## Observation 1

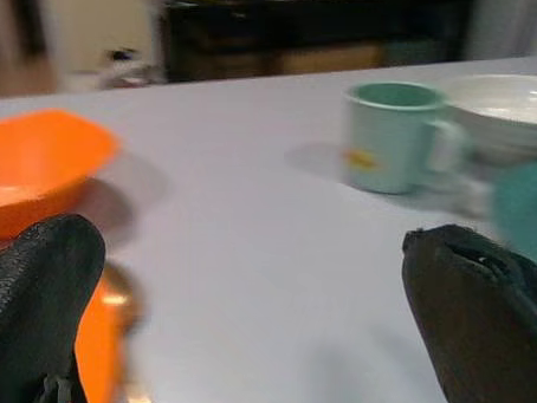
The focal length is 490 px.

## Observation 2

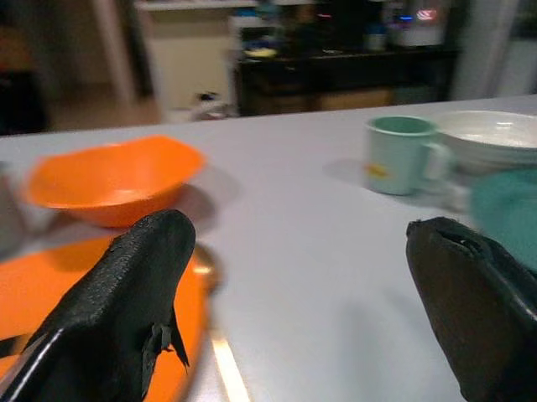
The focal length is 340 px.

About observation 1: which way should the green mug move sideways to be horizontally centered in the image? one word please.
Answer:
left
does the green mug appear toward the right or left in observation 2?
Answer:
right
